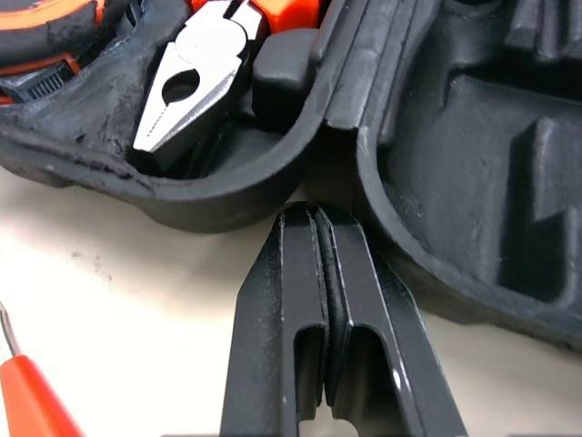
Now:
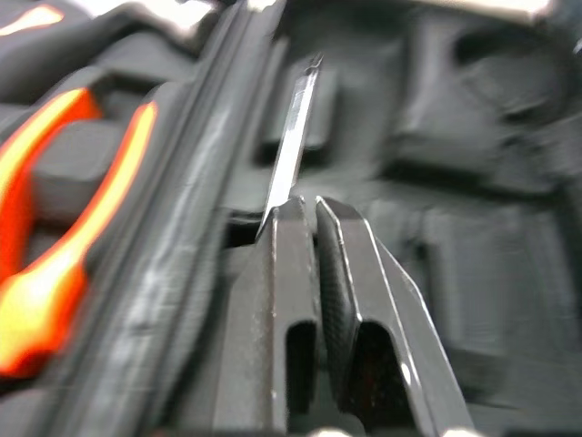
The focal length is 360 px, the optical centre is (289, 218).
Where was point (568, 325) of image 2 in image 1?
out of view
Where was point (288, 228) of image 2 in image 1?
moved
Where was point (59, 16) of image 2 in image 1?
out of view
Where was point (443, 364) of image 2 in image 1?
on the gripper
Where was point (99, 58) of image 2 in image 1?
out of view
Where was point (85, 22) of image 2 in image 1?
out of view
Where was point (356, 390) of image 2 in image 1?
on the gripper
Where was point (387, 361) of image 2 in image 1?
on the gripper
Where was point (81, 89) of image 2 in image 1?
out of view
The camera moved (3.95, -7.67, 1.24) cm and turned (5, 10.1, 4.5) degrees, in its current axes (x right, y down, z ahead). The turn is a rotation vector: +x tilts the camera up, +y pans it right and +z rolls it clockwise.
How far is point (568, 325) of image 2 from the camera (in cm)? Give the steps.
Match in image 1: out of view, so can't triangulate
Estimated depth ≈ 10.5 cm
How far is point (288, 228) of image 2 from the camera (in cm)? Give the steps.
Match in image 1: it moved, so can't triangulate
Estimated depth ≈ 7.5 cm
